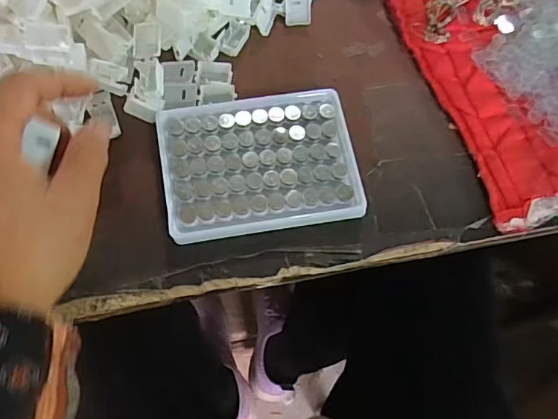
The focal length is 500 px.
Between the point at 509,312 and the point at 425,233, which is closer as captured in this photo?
the point at 425,233

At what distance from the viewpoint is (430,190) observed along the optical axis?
14.24 inches

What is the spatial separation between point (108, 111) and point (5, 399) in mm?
220

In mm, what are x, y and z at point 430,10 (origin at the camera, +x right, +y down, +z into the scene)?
(120, -158, 408)

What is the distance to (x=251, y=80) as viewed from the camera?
0.383m

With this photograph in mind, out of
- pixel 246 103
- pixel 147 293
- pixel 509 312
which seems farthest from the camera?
pixel 509 312

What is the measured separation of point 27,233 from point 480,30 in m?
0.364

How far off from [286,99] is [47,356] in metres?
0.232

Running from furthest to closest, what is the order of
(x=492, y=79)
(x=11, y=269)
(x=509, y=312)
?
(x=509, y=312) > (x=492, y=79) > (x=11, y=269)

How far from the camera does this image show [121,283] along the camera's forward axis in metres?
0.322

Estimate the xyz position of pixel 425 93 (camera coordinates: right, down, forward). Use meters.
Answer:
(0.110, -0.088, 0.390)

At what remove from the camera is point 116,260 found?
324mm

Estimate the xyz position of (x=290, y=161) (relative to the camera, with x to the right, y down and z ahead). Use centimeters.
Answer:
(0.7, -3.3, 34.4)

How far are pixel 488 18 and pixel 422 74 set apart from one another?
7.2 cm

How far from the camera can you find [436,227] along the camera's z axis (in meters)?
0.353

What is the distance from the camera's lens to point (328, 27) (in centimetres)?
40.5

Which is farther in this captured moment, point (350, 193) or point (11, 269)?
point (350, 193)

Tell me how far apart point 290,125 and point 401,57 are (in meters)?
0.117

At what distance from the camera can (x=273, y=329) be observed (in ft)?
2.577

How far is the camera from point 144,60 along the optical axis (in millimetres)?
345

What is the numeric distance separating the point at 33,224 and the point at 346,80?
0.263m

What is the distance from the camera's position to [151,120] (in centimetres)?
35.1

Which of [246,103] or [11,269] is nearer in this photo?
[11,269]
